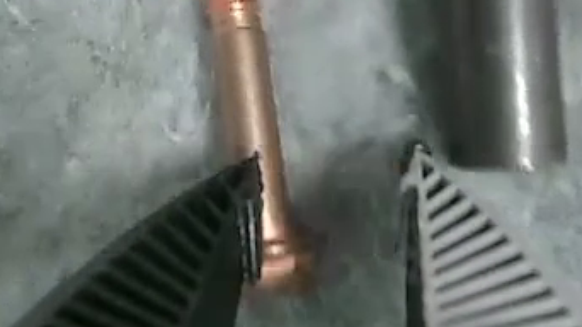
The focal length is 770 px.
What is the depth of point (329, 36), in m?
0.139
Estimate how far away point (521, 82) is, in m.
0.117
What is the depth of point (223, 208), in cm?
11.8
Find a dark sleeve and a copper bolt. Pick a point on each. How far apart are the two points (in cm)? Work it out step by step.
Dark sleeve: at (504, 55), depth ~ 11.7 cm
Copper bolt: at (237, 45), depth ~ 13.6 cm
Offset in the image plane ~ 4.2 cm
Depth offset = 13.6 - 11.7 = 1.9 cm
Straight-line distance = sqrt(offset in the image plane**2 + depth offset**2) = sqrt(4.2**2 + 1.9**2) = 4.6 cm
